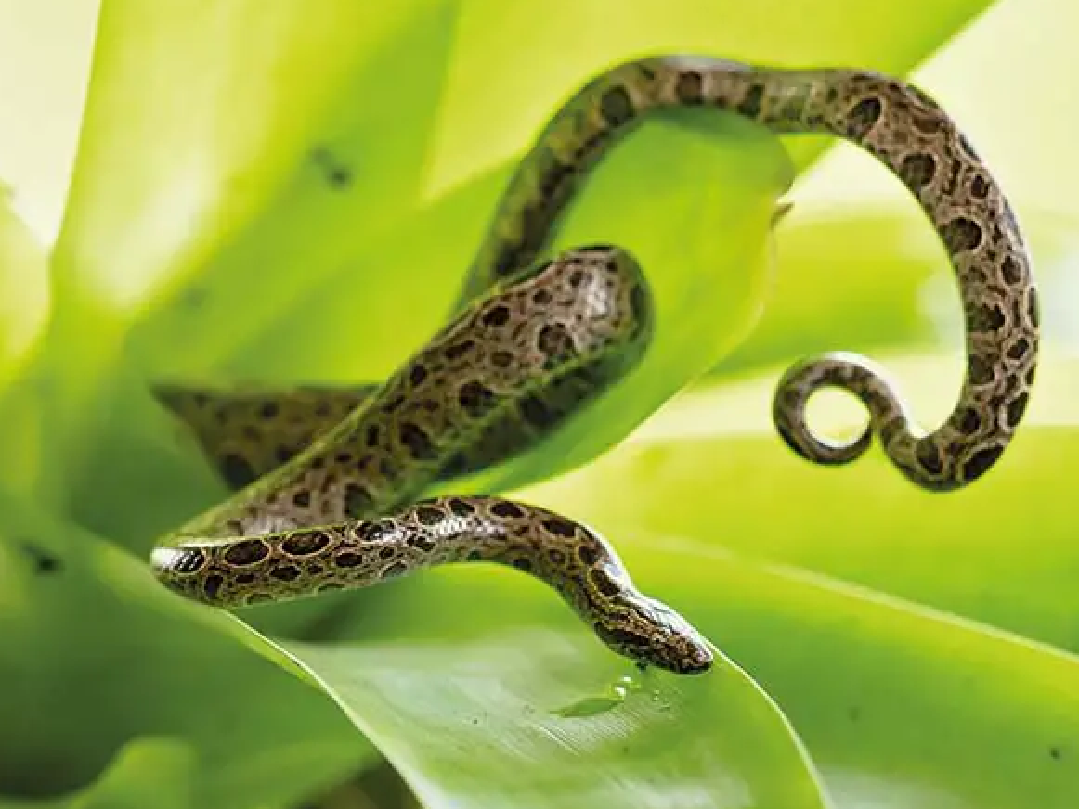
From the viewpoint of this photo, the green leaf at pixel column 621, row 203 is 33.9 cm away.
